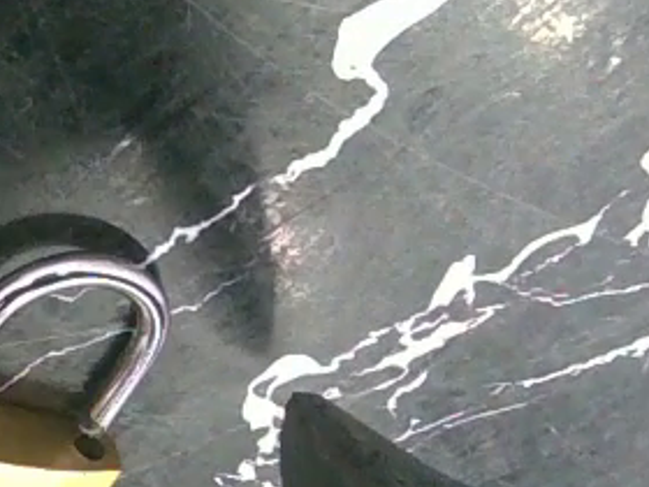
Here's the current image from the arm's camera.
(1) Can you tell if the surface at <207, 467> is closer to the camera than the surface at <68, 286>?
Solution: no
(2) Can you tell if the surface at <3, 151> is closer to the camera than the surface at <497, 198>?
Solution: yes
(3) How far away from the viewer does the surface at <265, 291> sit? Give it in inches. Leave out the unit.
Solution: 5.8
